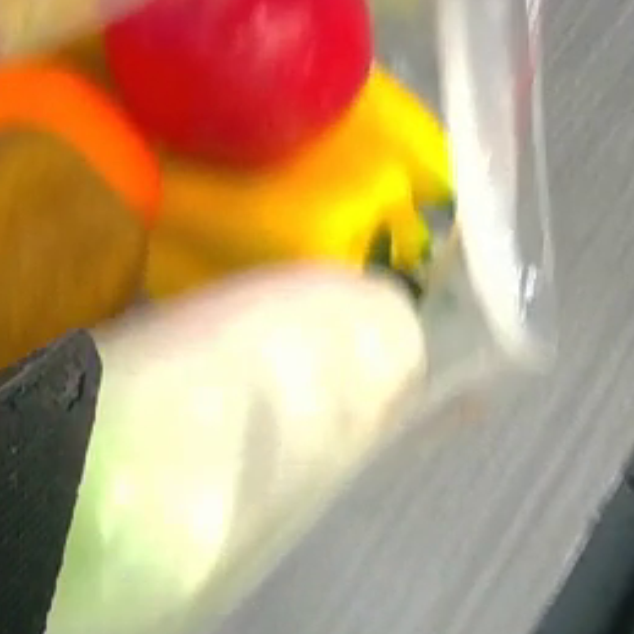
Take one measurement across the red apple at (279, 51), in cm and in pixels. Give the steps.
Physical size ≈ 7.6 cm
Edges: (118, 92), (370, 29)
Size in the image = √((370 - 118)² + (92 - 29)²) = 260 px
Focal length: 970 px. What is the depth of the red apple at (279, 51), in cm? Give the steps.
Depth = focal length · physical size / size in the image = 970 · 7.6 / 260 = 28.4 cm
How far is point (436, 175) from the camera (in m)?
0.33
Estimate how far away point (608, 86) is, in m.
0.46
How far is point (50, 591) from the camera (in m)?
0.13
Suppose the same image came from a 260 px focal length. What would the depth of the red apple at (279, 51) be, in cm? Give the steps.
Depth = focal length · physical size / size in the image = 260 · 7.6 / 260 = 7.6 cm
